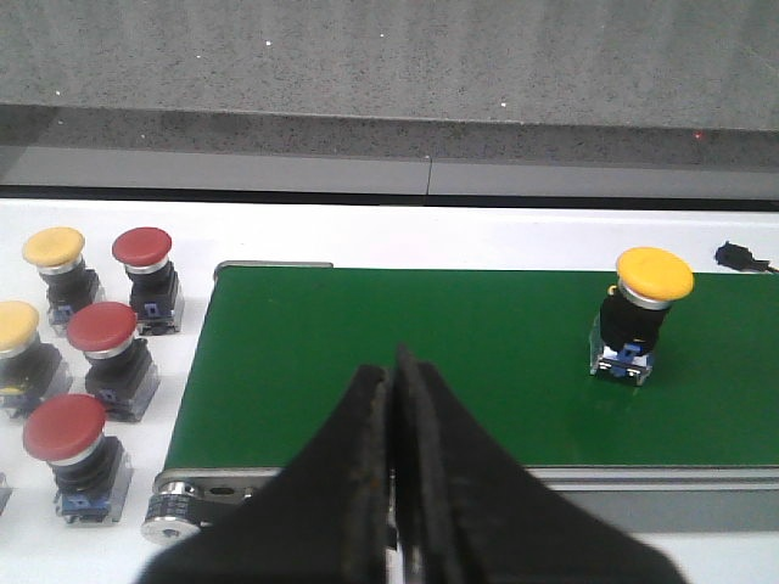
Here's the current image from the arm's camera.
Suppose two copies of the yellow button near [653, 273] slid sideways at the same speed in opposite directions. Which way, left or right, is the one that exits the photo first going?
right
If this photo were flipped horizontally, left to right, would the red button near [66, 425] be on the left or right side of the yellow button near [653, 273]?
right
